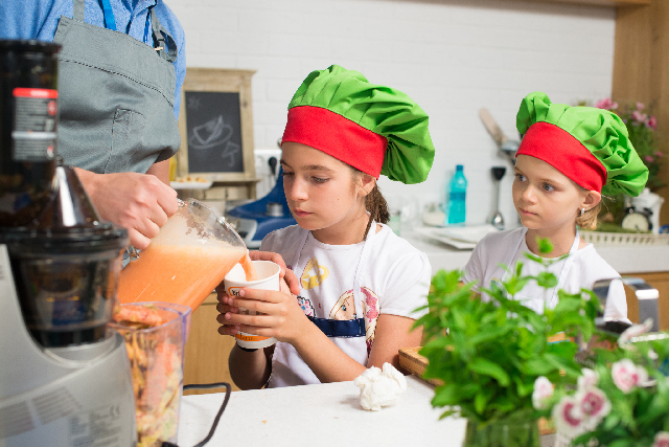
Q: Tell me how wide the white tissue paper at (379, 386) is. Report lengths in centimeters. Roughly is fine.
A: 7
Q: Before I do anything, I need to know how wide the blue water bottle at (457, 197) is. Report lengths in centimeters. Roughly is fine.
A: 6
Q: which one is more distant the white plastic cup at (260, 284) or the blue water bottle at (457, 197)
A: blue water bottle
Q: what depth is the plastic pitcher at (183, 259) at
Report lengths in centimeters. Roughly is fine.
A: 132
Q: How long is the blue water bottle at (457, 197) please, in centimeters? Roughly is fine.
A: 23
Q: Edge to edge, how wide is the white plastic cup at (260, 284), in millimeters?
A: 85
